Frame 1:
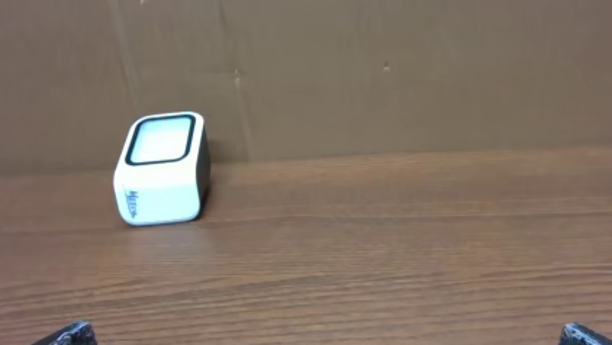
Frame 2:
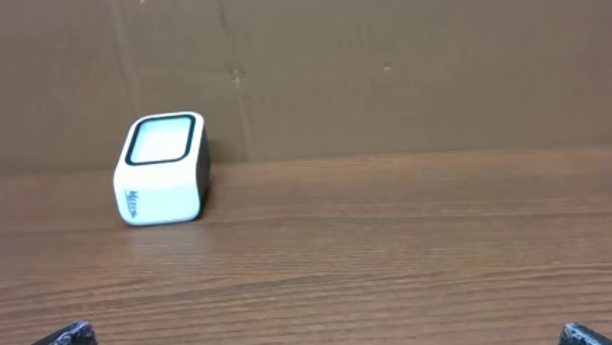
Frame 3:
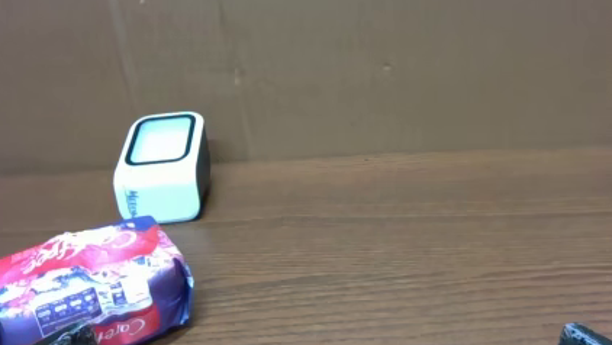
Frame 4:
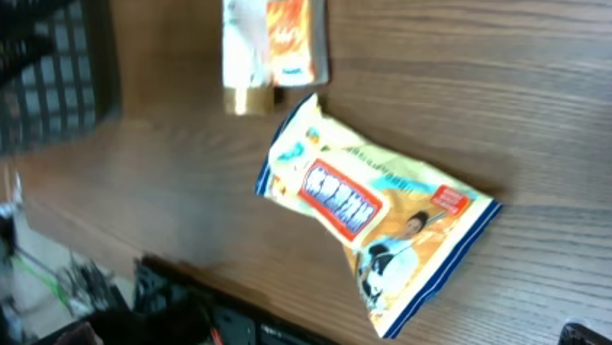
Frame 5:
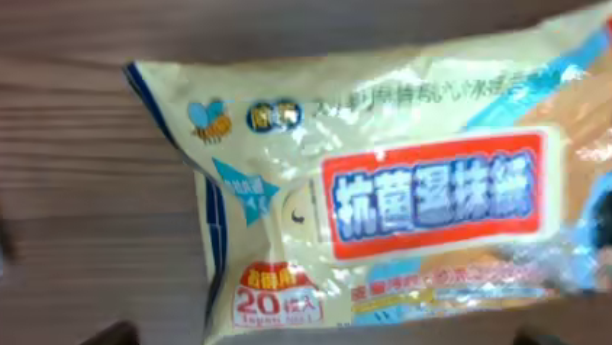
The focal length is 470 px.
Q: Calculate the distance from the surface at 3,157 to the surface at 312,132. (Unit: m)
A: 0.145 m
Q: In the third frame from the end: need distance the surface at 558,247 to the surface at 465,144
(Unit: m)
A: 0.236 m
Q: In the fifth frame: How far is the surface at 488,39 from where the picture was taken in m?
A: 0.167 m
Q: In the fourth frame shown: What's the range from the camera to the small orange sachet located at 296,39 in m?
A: 0.406 m
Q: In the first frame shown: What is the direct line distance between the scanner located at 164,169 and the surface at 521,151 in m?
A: 0.434 m
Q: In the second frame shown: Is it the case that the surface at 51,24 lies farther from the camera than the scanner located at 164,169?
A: Yes
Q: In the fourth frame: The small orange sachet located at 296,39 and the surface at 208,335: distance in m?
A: 0.380 m
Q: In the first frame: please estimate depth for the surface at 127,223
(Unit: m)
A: 0.532 m
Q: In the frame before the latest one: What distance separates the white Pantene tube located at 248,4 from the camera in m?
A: 0.421 m
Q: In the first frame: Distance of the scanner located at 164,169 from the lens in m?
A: 0.505 m
